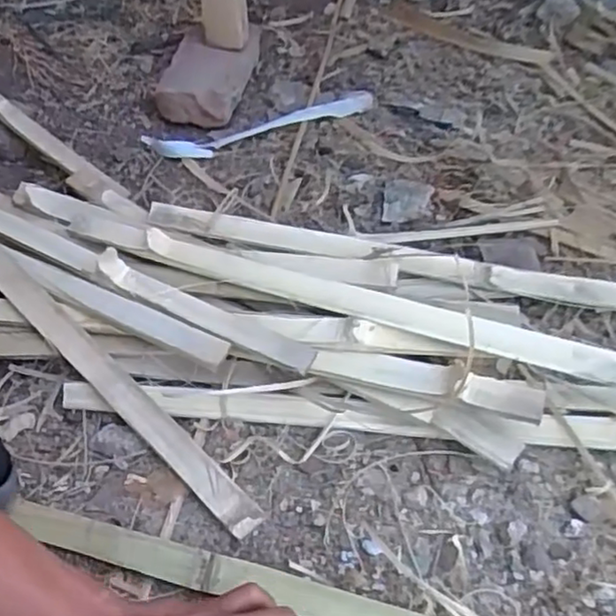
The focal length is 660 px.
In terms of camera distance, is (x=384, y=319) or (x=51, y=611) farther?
(x=384, y=319)

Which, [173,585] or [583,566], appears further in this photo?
[583,566]

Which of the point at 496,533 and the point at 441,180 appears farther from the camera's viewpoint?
the point at 441,180

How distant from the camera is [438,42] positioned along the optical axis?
0.97 meters

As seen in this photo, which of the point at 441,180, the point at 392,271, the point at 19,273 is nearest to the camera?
the point at 19,273

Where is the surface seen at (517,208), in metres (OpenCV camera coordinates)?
(0.201, -0.096, 0.732)

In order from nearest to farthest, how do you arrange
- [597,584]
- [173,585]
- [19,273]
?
1. [173,585]
2. [597,584]
3. [19,273]

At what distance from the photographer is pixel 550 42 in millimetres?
1012

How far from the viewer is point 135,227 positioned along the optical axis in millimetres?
619

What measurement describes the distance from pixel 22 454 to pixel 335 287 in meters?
0.30

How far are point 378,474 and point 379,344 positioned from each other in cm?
10.5

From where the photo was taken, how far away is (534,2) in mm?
1058

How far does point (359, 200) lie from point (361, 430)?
0.918ft

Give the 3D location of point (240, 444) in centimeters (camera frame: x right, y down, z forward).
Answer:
(-6.0, 11.5, 53.1)

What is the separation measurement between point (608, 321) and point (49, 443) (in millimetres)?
516

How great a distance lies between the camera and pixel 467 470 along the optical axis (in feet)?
1.82

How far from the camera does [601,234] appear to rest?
73.7 centimetres

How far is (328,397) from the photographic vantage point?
0.55 metres

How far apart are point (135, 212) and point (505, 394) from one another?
370 mm

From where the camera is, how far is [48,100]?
0.82 meters

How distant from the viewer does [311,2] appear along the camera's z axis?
1.01 metres

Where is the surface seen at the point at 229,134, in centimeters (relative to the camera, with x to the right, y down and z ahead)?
(-10.2, -20.2, 79.7)

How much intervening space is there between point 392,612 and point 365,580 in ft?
0.10
